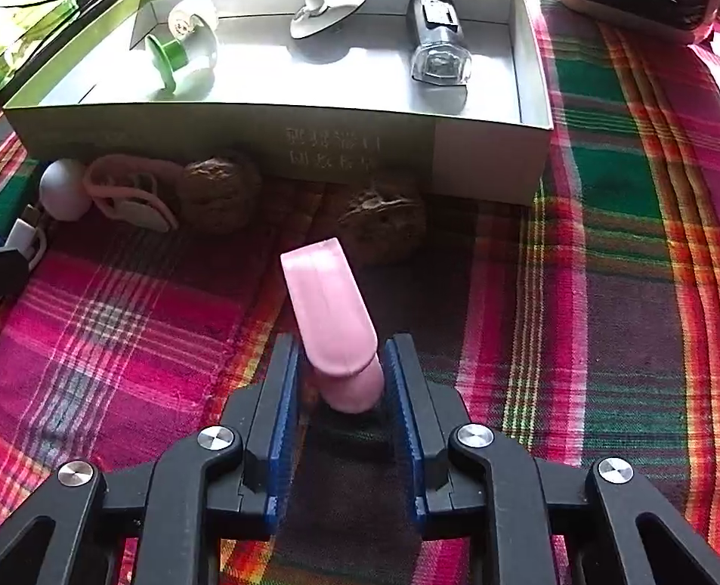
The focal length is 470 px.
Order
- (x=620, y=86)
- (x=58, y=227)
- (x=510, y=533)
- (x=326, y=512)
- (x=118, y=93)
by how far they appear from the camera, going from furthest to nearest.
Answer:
1. (x=118, y=93)
2. (x=620, y=86)
3. (x=58, y=227)
4. (x=326, y=512)
5. (x=510, y=533)

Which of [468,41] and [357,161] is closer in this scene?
[357,161]

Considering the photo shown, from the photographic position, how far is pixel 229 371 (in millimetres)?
135

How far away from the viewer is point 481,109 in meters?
0.19

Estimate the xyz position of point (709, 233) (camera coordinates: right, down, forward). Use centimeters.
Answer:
(14.1, -1.8, 14.7)

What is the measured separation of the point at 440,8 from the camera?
0.20 meters

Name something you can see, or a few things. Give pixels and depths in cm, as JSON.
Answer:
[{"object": "pink clip", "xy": [330, 321], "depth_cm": 11.4}, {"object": "box", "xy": [404, 149], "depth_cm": 14.6}]

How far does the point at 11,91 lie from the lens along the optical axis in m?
0.24

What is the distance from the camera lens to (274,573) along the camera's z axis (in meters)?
0.10

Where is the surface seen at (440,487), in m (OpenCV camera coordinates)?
(0.014, 0.034, 0.075)

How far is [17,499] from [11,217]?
13.8 cm

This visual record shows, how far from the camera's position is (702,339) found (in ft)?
0.41

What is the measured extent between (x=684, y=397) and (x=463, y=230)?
9.5 cm

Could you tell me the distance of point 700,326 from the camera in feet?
0.42

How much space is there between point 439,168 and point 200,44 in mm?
142

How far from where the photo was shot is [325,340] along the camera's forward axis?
0.11m

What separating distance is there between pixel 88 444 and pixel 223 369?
0.169 feet

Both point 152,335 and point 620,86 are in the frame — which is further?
point 620,86
